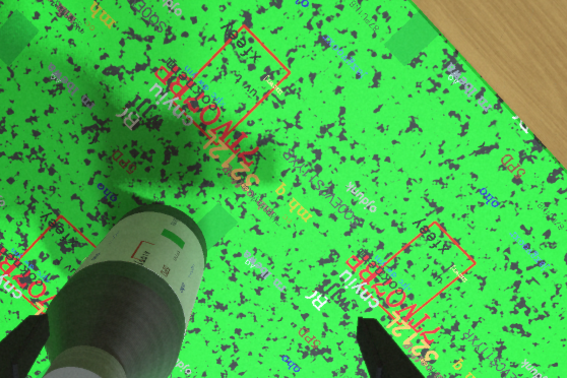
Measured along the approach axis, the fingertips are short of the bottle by 3.0 cm.
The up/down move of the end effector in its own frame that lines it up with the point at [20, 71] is 6.8 cm up.
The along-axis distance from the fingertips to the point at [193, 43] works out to 14.2 cm.
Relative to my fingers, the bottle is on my left.
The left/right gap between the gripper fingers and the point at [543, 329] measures 19.4 cm to the right.
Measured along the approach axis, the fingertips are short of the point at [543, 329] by 11.9 cm.
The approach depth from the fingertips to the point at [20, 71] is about 14.7 cm.
